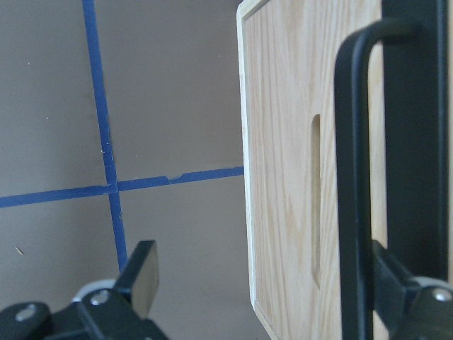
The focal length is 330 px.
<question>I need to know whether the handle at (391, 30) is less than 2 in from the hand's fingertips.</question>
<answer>No</answer>
